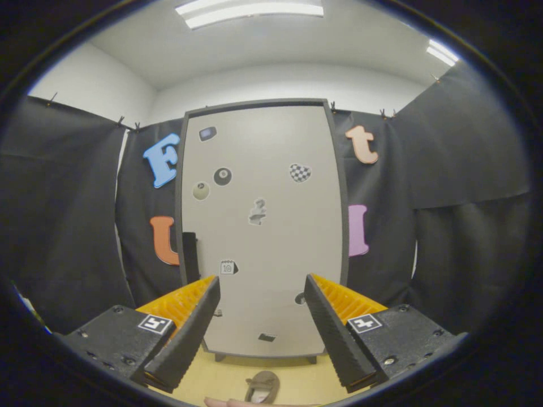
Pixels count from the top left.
[request] Distance from pixel (x=402, y=186) to pixel (x=143, y=188), in cm?
[reply] 151.4 cm.
[request] I'd like the distance from the camera to pixel (x=205, y=251). [cm]
[reply] 37.7 cm.
[request] Which of the two, pixel (x=149, y=148) or pixel (x=282, y=117), is further from the camera?
[reply] Pixel (x=149, y=148).
